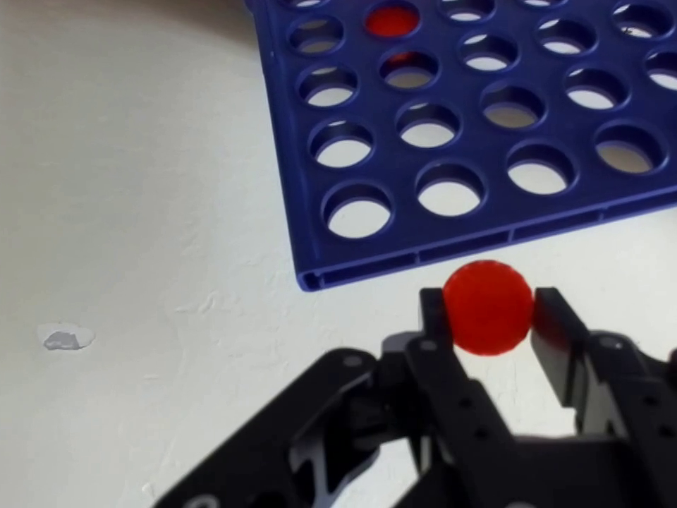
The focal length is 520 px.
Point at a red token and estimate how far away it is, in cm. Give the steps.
Pixel: (488, 293)
Edge pixels: (481, 261), (499, 354)
Span in the image = √((499 − 481)² + (354 − 261)²) = 95 px
Physical span ≈ 2.9 cm
Depth = focal length × physical span / span in the image = 520 × 2.9 / 95 = 15.9 cm
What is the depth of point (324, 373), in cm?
11.2
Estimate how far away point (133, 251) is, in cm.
26.8
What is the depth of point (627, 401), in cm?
9.7
